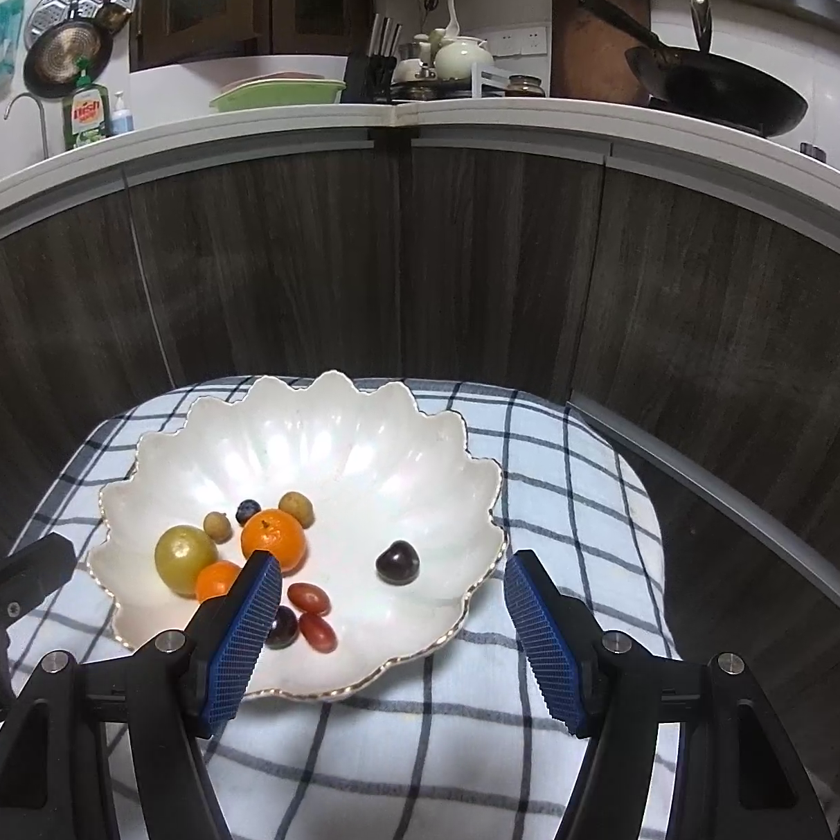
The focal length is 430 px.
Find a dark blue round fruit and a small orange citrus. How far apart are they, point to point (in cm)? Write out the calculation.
Dark blue round fruit: at (399, 565), depth ~ 27.1 cm
Small orange citrus: at (273, 531), depth ~ 27.5 cm
Difference in the image plane ~ 8.7 cm
Depth difference = 27.5 - 27.1 = 0.4 cm
Total distance = sqrt(difference in the image plane**2 + depth difference**2) = sqrt(8.7**2 + 0.4**2) = 8.7 cm
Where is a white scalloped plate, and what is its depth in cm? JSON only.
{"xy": [384, 471], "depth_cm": 35.4}
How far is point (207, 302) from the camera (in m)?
0.567
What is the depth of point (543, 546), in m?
0.303
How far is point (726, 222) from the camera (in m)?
0.286
